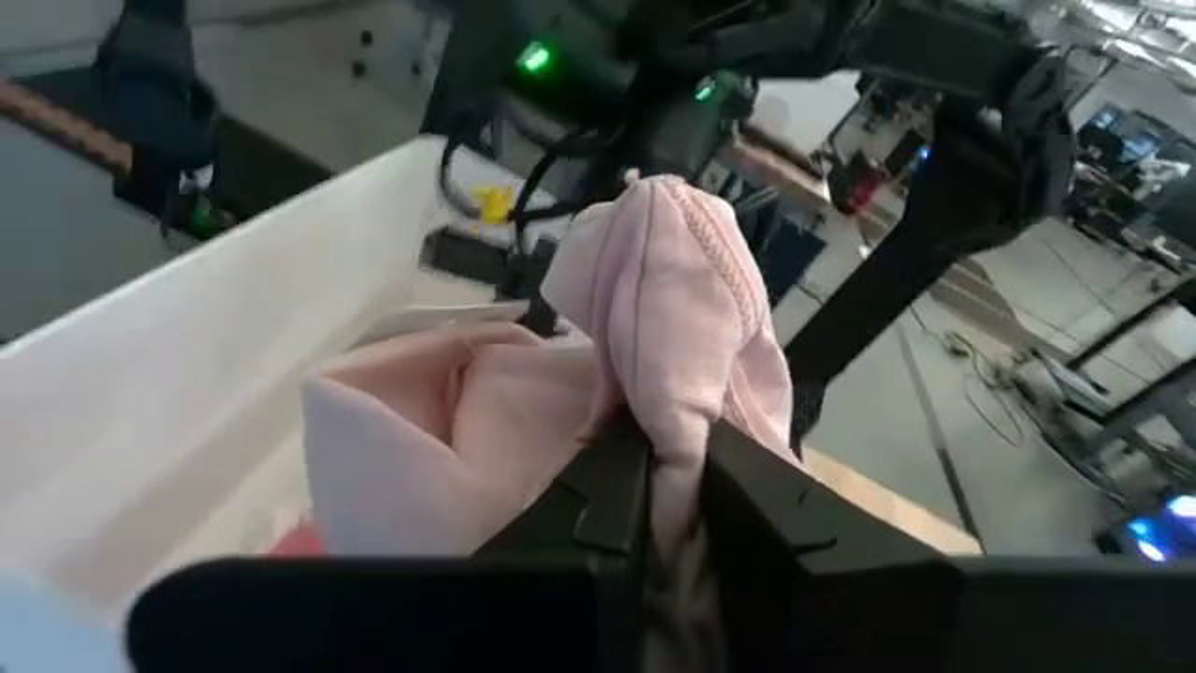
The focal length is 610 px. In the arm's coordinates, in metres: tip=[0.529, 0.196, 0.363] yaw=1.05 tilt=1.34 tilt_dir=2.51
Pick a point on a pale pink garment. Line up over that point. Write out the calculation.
Pale pink garment: at (658, 417)
Spot straight below the gripper: (655, 436)
Offset right in the image ≈ -0.007 m
Offset up in the image ≈ -0.012 m, ignoring height (the point only appears above the landing spot because of the viewpoint)
Image right, in the arm's axes = (cos(yaw), sin(yaw)) = (cos(1.05), sin(1.05)) = (0.498, 0.867)
Image up, in the arm's axes = (-sin(yaw), cos(yaw)) = (-0.867, 0.498)
Move = offset right × image right + offset up × image up = -0.007 × (0.498, 0.867) + (-0.012) × (-0.867, 0.498) = (0.007, -0.012) m
Goal = tip + move = (0.529, 0.196) + (0.007, -0.012) = (0.536, 0.184) m
Distance to move = √(0.007² + (-0.012)²) = 0.014 m
Lined up before moving (within 0.02 m)? 0.014 < 0.02, so yes
